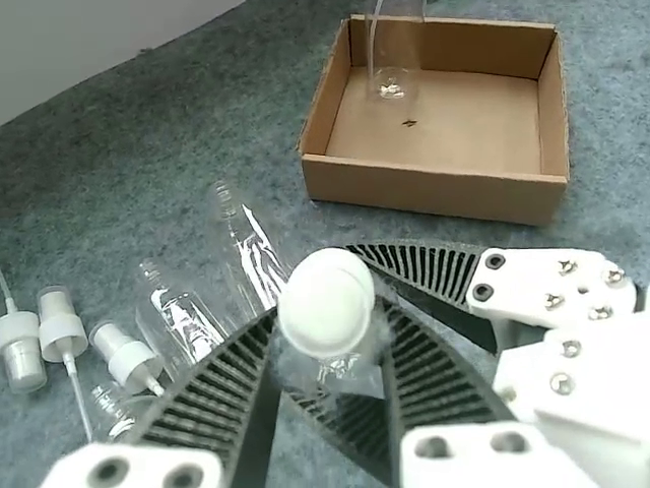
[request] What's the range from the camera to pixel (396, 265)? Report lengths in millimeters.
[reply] 150mm
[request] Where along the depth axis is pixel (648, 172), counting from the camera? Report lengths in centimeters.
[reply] 29.7cm
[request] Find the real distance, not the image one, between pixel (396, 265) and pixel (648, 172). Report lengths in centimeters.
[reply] 24.3cm
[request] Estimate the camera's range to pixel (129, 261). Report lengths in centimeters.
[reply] 29.7cm
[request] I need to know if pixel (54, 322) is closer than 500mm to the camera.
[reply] yep
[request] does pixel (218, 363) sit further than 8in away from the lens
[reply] nope
